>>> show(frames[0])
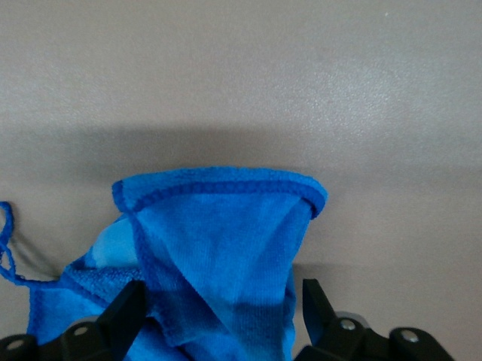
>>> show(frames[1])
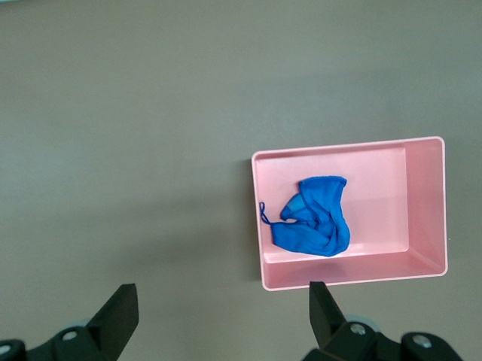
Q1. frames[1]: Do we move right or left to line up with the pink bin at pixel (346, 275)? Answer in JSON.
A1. {"estimate": "right"}

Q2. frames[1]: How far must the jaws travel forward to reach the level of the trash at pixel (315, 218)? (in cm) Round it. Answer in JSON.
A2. {"estimate_cm": 41}

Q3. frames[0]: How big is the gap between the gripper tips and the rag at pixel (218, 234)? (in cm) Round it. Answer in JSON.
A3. {"estimate_cm": 5}

